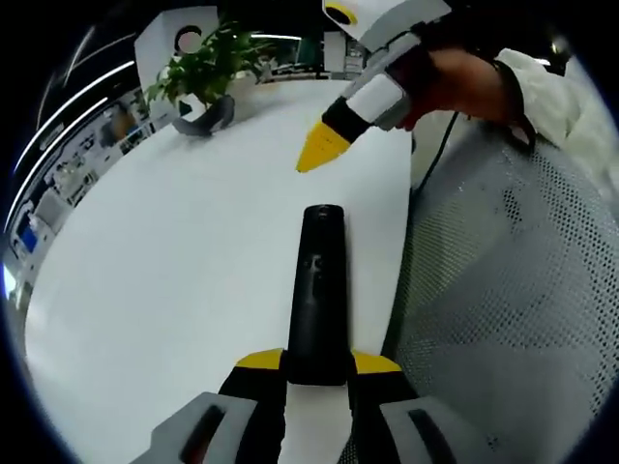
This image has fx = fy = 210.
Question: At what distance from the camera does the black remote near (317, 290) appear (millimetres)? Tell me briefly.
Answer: 120 millimetres from the camera.

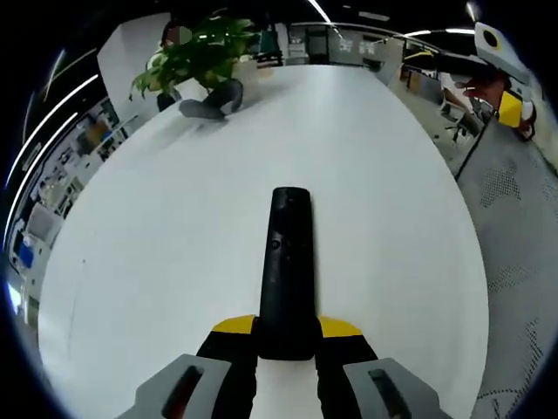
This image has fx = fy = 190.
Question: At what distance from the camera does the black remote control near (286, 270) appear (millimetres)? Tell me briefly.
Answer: 123 millimetres from the camera.

